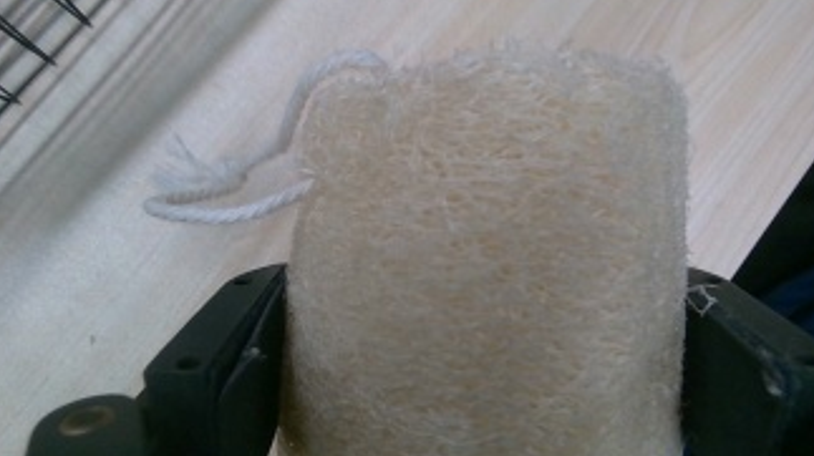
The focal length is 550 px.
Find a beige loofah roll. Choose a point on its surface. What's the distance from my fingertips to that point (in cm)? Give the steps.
Where the fingertips would meet: at (465, 301), depth: about 11.4 cm
Beige loofah roll: at (480, 447), depth: about 7.1 cm
Forward = object depth - fingertip depth = 7.1 - 11.4 = -4.3 cm
Right of the fingertips: about -0.2 cm
Down from the fingertips: about 1.6 cm
Straight-line distance = sqrt(forward^2 + right^2 + down^2) = sqrt((-4.3)^2 + (-0.2)^2 + 1.6^2) = 4.6 cm
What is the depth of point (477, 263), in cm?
6.9
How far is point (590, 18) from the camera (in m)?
0.182
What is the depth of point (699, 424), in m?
0.081
